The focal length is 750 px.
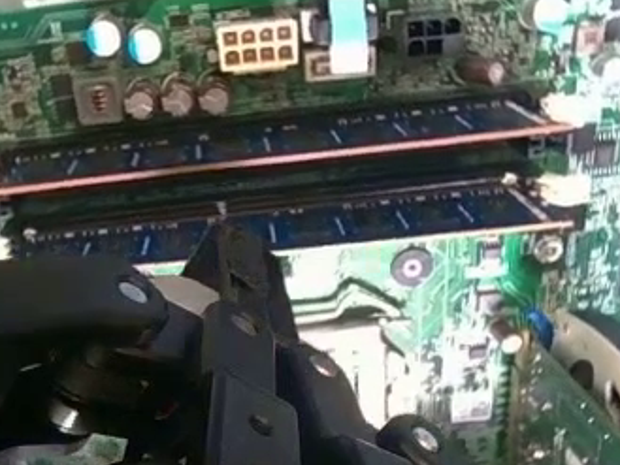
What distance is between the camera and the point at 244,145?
0.578 ft

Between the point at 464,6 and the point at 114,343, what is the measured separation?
0.442 ft

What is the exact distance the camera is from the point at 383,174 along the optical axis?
199 mm

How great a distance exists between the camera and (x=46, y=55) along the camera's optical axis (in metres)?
0.183

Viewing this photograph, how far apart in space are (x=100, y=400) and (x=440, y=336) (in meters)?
0.144

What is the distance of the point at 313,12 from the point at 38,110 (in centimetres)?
7.3

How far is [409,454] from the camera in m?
0.112

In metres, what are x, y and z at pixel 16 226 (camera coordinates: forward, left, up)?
(0.187, 0.076, 0.002)

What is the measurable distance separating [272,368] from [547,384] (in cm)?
12.5

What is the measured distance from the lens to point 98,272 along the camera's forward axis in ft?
0.339

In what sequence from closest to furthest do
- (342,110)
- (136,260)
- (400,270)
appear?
(136,260)
(342,110)
(400,270)

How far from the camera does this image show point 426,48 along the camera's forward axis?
18.7 centimetres

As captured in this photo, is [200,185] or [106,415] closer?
[106,415]

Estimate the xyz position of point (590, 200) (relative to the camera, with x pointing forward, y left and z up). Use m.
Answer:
(0.220, -0.077, 0.008)

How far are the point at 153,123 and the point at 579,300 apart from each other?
136mm

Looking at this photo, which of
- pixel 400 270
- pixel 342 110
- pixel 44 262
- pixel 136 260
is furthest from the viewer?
pixel 400 270

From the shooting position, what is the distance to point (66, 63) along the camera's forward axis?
184mm

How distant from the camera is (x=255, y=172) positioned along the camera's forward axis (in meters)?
0.192

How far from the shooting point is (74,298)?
0.094m

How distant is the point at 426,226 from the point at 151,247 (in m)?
0.066

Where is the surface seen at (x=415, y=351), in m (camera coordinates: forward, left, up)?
(0.230, -0.032, -0.036)

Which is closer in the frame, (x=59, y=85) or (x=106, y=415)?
(x=106, y=415)

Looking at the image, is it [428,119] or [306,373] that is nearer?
[306,373]
